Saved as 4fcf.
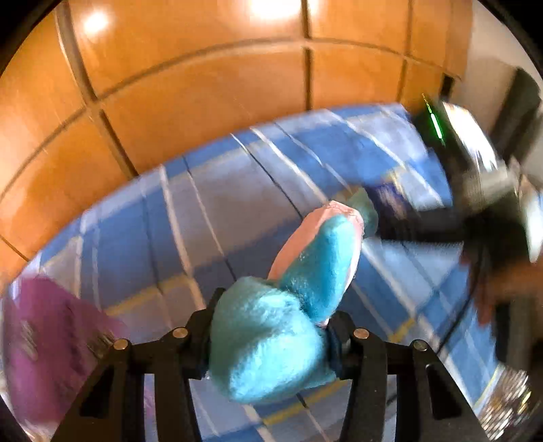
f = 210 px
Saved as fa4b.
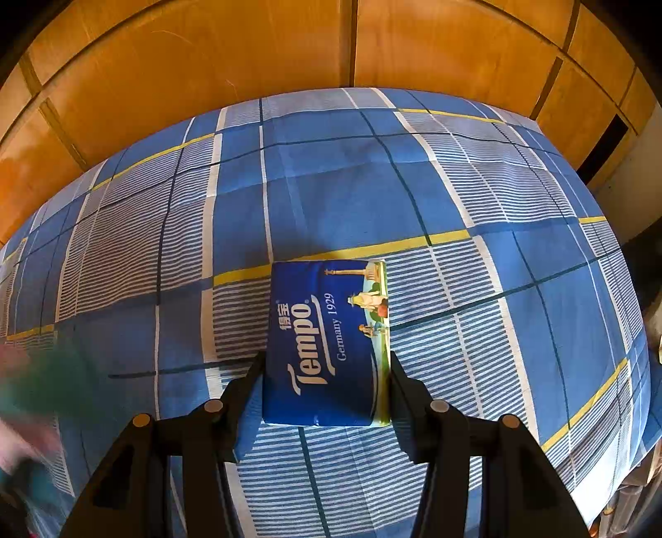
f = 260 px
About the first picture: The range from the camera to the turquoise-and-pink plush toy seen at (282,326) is 3 in.
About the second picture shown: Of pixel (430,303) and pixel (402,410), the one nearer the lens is pixel (402,410).
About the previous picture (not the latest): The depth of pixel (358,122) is 14 in.
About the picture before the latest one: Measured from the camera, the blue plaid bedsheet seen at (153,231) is 9 in away.
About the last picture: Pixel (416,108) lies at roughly 8 in from the camera.
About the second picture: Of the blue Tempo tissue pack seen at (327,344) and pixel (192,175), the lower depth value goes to the blue Tempo tissue pack seen at (327,344).
